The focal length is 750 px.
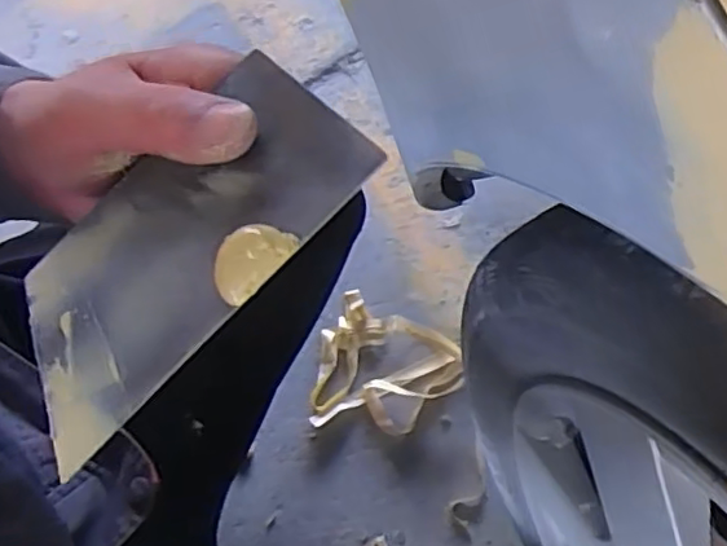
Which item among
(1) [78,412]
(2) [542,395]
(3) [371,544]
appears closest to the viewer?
(1) [78,412]

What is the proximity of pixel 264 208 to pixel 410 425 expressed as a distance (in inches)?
24.24

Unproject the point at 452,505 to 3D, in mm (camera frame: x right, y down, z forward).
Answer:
(95, 248, 802)

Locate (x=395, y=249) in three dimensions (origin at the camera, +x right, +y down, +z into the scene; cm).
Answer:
(3.7, -2.8, 88.4)

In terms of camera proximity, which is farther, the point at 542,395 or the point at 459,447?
the point at 459,447

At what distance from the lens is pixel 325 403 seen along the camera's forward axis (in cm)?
81.4

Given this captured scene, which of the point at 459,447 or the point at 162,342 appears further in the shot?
the point at 459,447

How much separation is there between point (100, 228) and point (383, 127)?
70.0 cm

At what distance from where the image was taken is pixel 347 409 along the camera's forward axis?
813 millimetres

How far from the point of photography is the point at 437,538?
0.793 m

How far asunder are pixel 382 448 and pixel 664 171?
64.1 cm

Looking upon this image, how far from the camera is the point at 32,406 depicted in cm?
48.1

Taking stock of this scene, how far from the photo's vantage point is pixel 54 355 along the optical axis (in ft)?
0.781

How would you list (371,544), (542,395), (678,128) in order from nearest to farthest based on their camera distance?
(678,128) → (542,395) → (371,544)

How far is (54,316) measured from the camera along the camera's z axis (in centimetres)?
24.4

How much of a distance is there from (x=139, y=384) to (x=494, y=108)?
167 millimetres

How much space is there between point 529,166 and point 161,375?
0.153 m

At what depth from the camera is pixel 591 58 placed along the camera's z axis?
8.87 inches

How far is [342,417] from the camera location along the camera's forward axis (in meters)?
0.812

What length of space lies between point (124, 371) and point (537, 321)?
279mm

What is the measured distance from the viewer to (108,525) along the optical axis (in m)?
0.446

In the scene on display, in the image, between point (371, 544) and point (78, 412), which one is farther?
point (371, 544)

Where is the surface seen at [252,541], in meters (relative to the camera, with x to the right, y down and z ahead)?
(-0.115, 0.279, 0.780)
